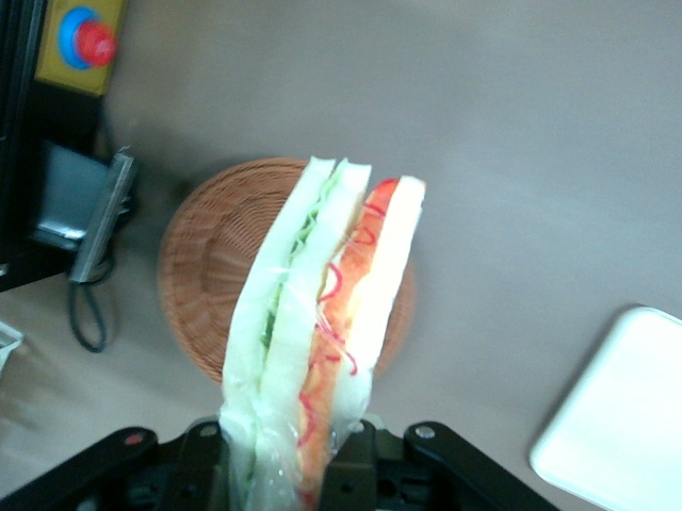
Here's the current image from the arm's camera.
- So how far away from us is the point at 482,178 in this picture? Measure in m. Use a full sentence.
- The point at 482,178 appears at a camera distance of 0.485 m.
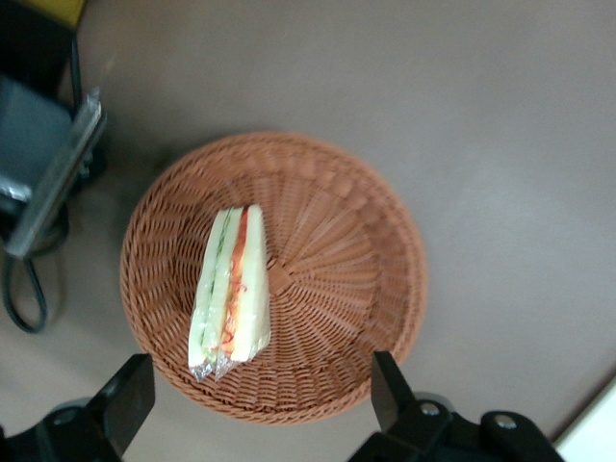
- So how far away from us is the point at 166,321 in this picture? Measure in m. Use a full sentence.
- The point at 166,321 appears at a camera distance of 0.393 m.
